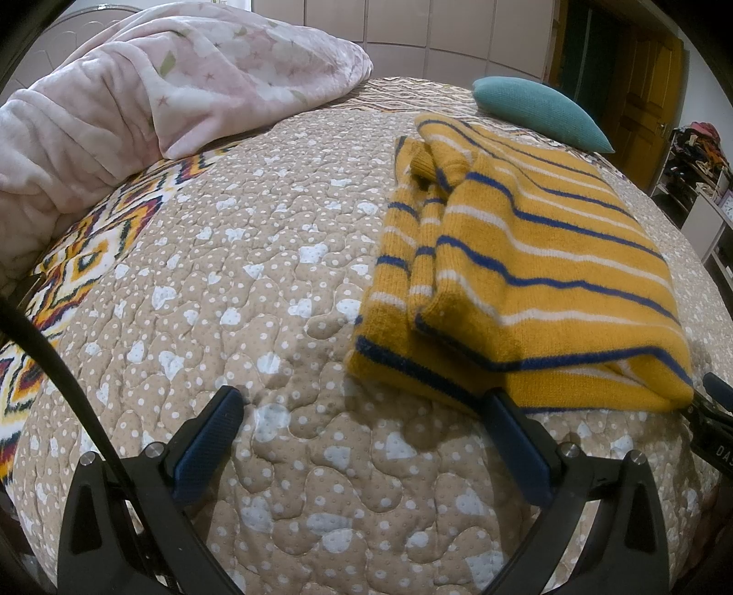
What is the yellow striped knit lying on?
It is lying on a beige quilted bedspread.

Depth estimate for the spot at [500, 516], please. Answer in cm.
about 7cm

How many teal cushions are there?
One

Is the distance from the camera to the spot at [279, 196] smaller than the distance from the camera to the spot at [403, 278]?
no

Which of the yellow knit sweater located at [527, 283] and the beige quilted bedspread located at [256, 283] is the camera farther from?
the beige quilted bedspread

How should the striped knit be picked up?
Pinch a fold gently and lift slowly

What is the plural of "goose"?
Geese

